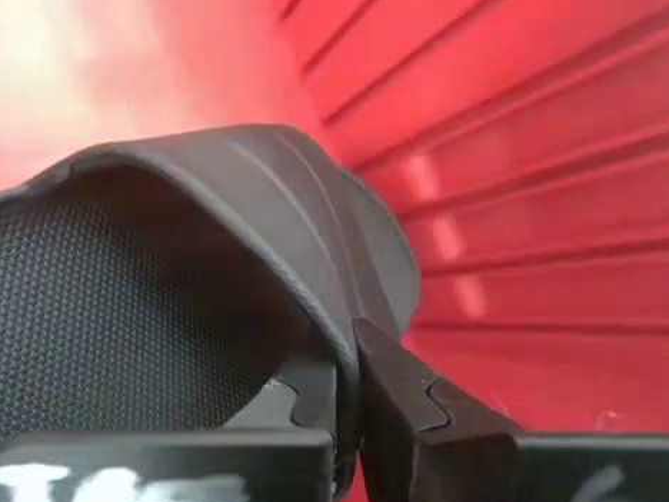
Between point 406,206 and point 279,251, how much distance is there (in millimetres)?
167

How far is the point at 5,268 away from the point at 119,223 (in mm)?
29

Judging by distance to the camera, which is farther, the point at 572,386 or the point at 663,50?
the point at 572,386

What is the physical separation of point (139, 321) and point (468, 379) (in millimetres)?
186

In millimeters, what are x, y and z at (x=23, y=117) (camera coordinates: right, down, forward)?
(-142, -61, 200)

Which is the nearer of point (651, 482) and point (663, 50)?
point (651, 482)

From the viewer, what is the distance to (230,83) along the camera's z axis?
250mm

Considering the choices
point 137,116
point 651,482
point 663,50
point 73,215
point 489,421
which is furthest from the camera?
point 137,116

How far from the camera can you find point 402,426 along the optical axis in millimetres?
65

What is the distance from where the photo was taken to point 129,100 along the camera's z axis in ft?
0.73

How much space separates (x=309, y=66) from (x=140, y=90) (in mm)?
94

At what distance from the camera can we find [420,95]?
213 millimetres

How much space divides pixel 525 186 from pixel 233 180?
0.14 metres

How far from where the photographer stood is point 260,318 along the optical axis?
139mm

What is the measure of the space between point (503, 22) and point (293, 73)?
0.423ft

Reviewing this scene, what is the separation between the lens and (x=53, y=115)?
8.10 inches

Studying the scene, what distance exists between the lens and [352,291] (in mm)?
110

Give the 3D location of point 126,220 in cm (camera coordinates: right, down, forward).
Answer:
(-5.6, -0.8, 12.0)

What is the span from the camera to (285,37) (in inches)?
10.54

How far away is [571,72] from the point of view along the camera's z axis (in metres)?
0.16

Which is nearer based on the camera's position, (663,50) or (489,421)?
(489,421)

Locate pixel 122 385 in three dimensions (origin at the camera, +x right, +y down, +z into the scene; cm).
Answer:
(-5.6, 3.6, 11.8)

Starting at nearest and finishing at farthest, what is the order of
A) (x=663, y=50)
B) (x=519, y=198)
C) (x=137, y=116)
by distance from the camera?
(x=663, y=50) → (x=519, y=198) → (x=137, y=116)
